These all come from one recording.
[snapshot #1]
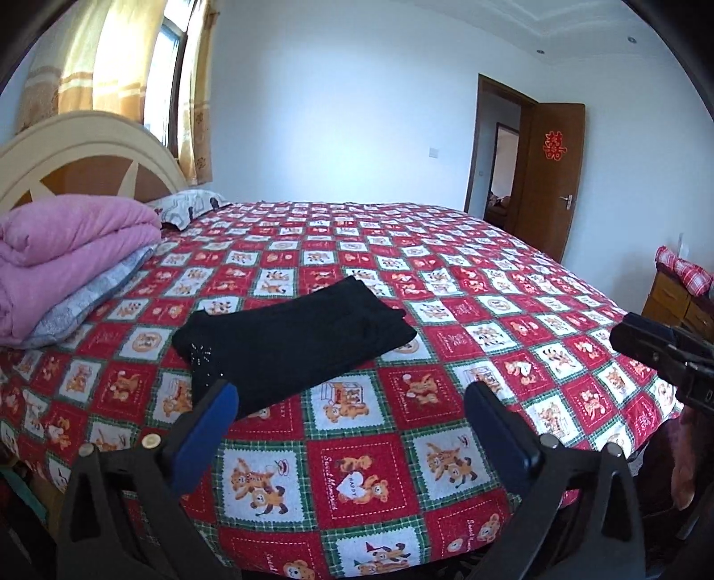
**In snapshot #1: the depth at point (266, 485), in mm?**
202

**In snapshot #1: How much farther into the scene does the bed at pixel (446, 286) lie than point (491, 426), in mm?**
515

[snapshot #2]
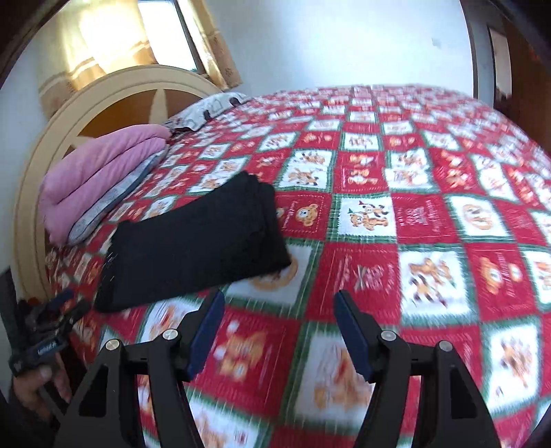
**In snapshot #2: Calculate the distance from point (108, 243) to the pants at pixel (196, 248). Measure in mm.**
303

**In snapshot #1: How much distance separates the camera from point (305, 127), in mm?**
1947

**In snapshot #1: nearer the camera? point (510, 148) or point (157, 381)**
point (157, 381)

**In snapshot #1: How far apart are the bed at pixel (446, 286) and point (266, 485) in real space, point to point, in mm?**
535

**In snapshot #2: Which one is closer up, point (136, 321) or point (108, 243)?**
point (136, 321)

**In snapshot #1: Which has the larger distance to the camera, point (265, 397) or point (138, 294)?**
point (138, 294)

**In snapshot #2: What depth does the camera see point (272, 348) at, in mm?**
163

